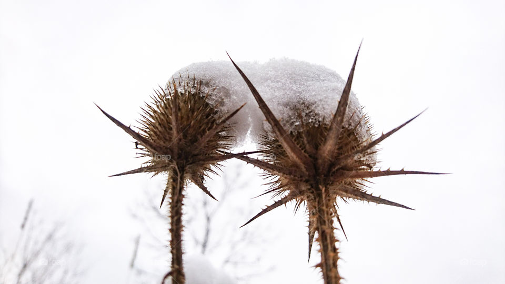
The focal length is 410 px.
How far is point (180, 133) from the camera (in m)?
0.15
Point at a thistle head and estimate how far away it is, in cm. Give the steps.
Location: (320, 158)
Edges: (230, 59), (407, 207)
Apparent span = sqrt((407 - 230)**2 + (207 - 59)**2) = 231 px
True span ~ 8.6 cm
Depth = focal length * true span / apparent span = 410 * 8.6 / 231 = 15.3 cm
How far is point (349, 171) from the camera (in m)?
0.15
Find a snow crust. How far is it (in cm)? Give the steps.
Location: (277, 93)
Edges: (173, 77), (361, 109)
Apparent span = sqrt((361 - 173)**2 + (109 - 77)**2) = 191 px
True span ~ 8.5 cm
Depth = focal length * true span / apparent span = 410 * 8.5 / 191 = 18.2 cm
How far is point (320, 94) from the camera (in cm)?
17.0
